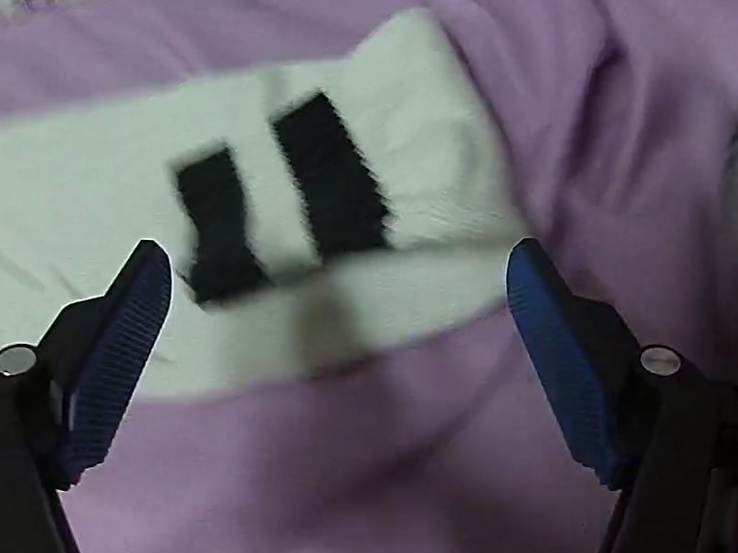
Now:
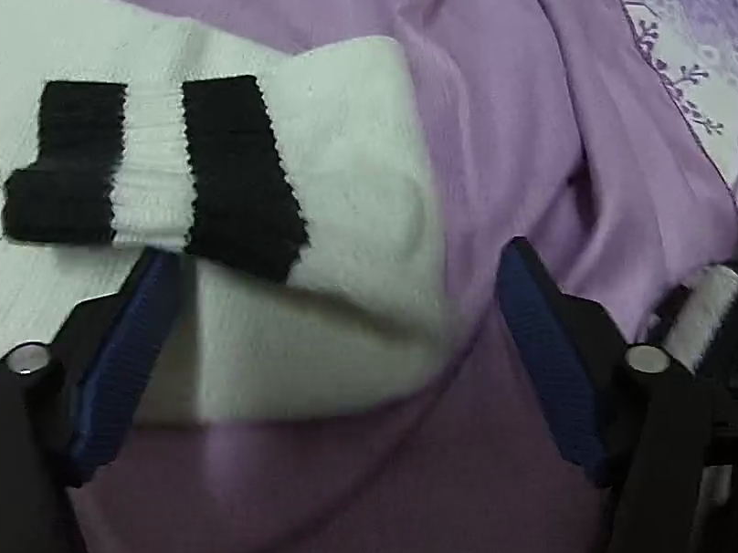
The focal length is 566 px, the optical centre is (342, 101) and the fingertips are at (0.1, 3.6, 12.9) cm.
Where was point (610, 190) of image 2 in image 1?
[642, 62]
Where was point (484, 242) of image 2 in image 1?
[544, 144]
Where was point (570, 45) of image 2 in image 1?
out of view
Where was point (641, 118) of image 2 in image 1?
out of view
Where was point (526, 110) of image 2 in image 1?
[553, 19]
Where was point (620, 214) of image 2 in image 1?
[660, 79]
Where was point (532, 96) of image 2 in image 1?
[554, 4]
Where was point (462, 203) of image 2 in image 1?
[519, 120]
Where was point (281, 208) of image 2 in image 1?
[369, 192]
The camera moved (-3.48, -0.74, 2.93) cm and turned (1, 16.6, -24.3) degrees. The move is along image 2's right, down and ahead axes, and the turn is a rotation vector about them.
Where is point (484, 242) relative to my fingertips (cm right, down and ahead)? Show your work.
Same point in image 1: (544, 144)
Lens distortion: small
Without the rotation = (544, 144) rotated by (-1, -16.6, 24.3) degrees = (342, 193)
Shift in x = 342 - 484 = -142 px
Pixels from centre = 342 - 342 = 0 px
Depth = (focal length * move right - pixels from centre * move ahead) / shift = (566 * (-3.48) - 0 * 2.93) / (-142) = (-1969.68 - 0) / (-142) = -1969.68 / (-142) = 13.9 cm
Right of the camera ≈ 3.7 cm
Down from the camera ≈ 3.6 cm
Offset = (right, down, depth) - fingertips = (3.7, 3.6, 13.9) - (0.1, 3.6, 12.9) = (3.6, 0.0, 1.0) cm
Between the fingers? maybe
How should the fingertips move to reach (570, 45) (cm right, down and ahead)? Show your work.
Same point in image 1: out of view, so can't triangulate
Depth by eye ≈ 20.8 cm
Right of the camera ≈ 8.9 cm
Down from the camera ≈ -2.2 cm
Offset = (right, down, depth) - fingertips = (8.9, -2.2, 20.8) - (0.1, 3.6, 12.9) = (8.8, -5.8, 7.9) cm
Between the fingers? no
